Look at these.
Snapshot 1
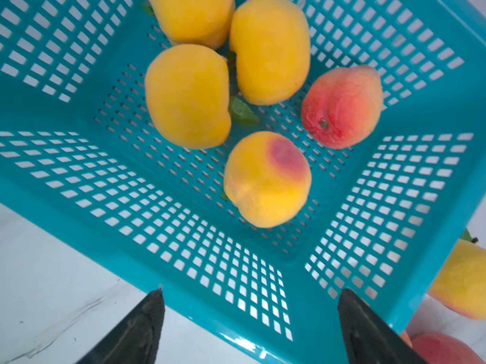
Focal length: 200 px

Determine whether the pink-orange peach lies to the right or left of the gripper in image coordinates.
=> Right
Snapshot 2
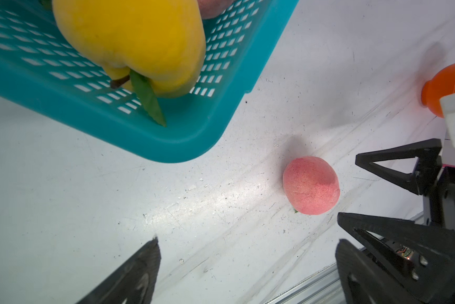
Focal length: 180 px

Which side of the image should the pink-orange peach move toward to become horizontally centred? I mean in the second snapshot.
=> Left
